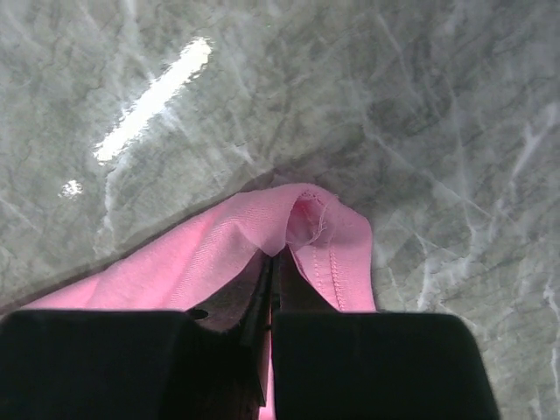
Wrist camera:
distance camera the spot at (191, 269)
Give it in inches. 6.1 inches.
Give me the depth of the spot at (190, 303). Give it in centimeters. 16.4 centimeters.
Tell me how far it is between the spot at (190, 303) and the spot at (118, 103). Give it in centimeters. 9.4 centimeters.
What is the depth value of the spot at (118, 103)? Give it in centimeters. 12.5 centimeters.
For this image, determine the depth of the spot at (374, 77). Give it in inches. 4.4 inches.
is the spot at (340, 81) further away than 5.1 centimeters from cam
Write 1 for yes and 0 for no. 1
